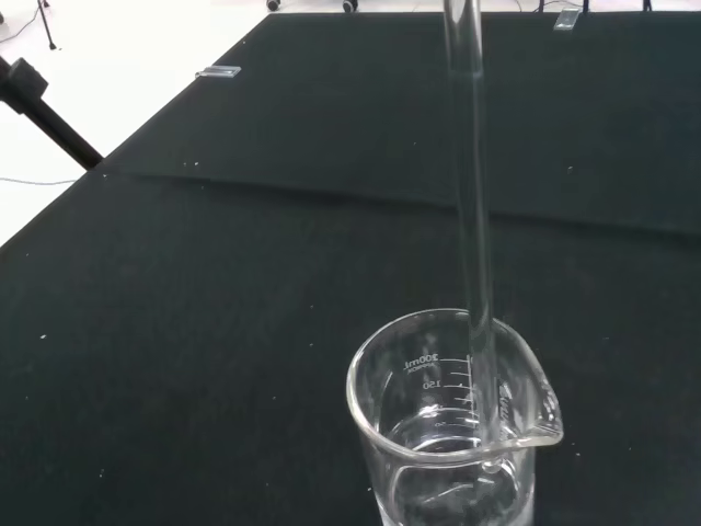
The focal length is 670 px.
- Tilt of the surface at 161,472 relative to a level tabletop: 0°
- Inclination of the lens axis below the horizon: 41°
